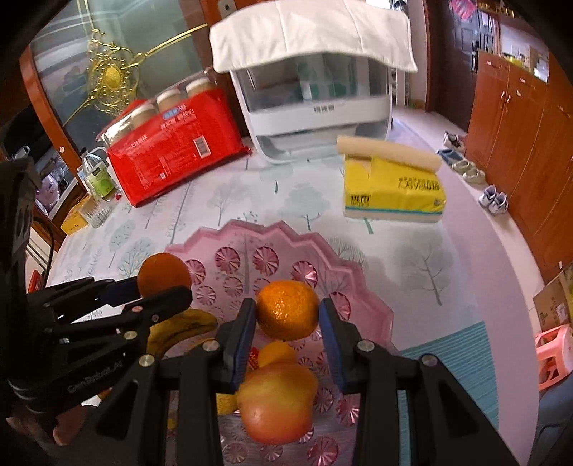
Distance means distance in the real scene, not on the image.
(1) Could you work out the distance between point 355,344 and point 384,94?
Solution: 0.364 m
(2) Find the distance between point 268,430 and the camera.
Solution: 0.105 m
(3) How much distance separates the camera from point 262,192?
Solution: 0.348 m
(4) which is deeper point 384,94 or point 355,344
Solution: point 384,94
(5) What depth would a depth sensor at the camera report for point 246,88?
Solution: 0.259 m
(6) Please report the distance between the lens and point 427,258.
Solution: 0.224 m
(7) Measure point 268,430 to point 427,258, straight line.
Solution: 0.241 m
